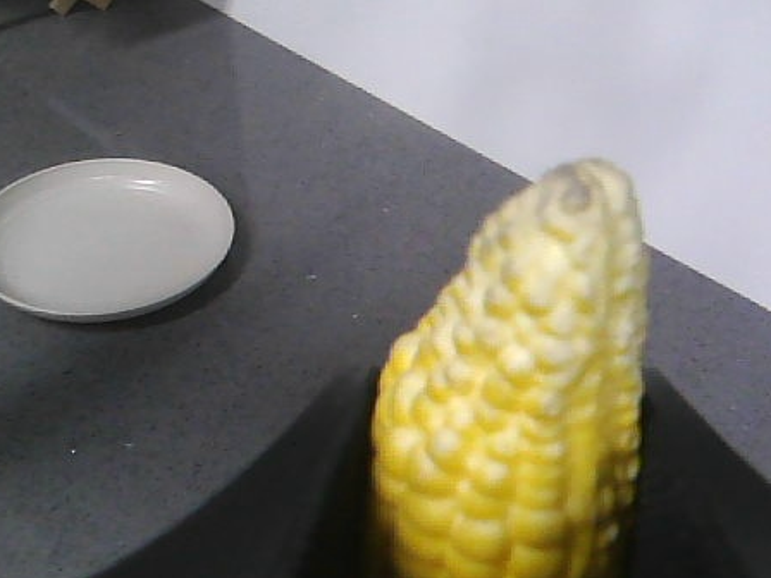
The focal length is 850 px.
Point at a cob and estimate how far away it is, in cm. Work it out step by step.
Location: (508, 411)
Edges: (379, 398), (638, 425)
Span in pixels = sqrt((638 - 379)^2 + (425 - 398)^2) = 260 px
Real span: about 3.1 cm
Depth = focal length * real span / span in pixels = 850 * 3.1 / 260 = 10.1 cm
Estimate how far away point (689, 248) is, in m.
0.85
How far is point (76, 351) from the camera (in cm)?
63.9
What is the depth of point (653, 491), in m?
0.10
